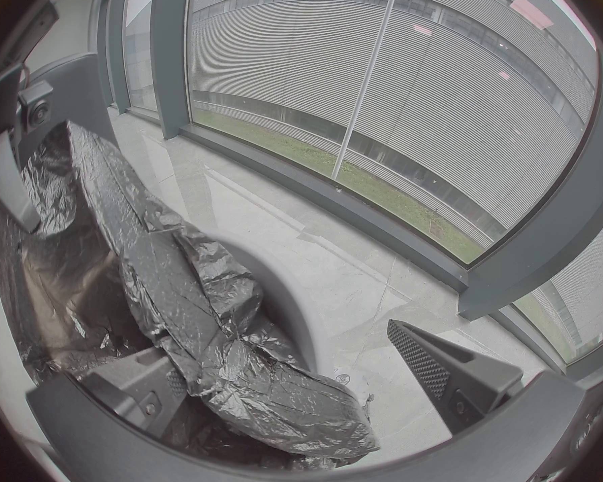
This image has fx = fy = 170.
**Tell me how far it is between the spot at column 394, row 162 and the spot at column 397, row 245. Report lengths in m.**
Around 0.236 m

**I need to know: is the spot at column 370, row 277 over 1 m from the camera? (yes/no)**
No

**Taking depth into account, what's the distance between the spot at column 243, row 208 and the spot at column 316, row 212 (m)?**
Around 0.218 m

**Of the spot at column 409, row 120 and the spot at column 316, row 212, which lies nearer to the camera?**
The spot at column 409, row 120

**What distance separates the spot at column 409, row 120 from the spot at column 370, row 277 (m)?**
Around 0.406 m

**Find the depth of the spot at column 397, row 245. Report lengths in m.**
Around 0.473 m

